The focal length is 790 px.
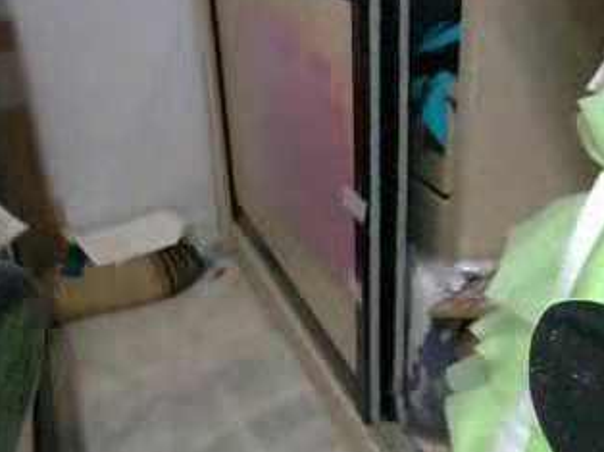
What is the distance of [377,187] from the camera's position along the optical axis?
1.00 meters

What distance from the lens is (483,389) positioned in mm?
796

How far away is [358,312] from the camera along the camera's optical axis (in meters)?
1.10

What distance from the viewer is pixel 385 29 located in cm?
92.9

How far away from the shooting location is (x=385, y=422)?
3.767 feet

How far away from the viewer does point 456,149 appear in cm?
103.8

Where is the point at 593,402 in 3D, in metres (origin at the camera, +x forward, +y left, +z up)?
(0.092, -0.034, -0.021)

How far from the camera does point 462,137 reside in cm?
102.1

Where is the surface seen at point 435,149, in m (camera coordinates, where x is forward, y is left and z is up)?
(1.082, -0.178, 0.103)

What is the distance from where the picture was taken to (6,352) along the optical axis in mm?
83

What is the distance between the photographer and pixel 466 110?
3.298ft

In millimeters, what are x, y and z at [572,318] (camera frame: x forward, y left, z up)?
(98, -33, -11)
